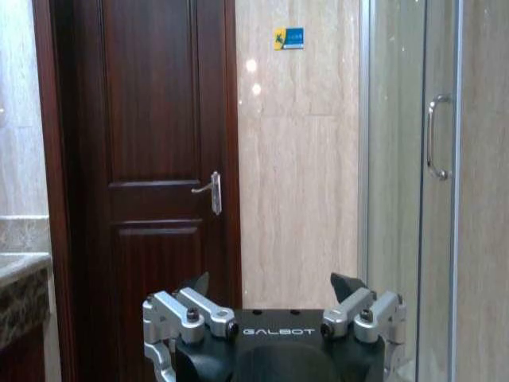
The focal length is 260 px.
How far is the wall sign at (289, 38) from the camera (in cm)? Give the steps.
Actual span ~ 11.9 cm
Endpoints: (274, 38), (303, 38)
Span in pixels = 303 - 274 = 29 px
Depth = focal length * actual span / span in pixels = 260 * 11.9 / 29 = 106.7 cm
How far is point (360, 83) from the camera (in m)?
1.068
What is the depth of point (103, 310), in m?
1.220
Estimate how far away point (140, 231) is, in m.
1.201
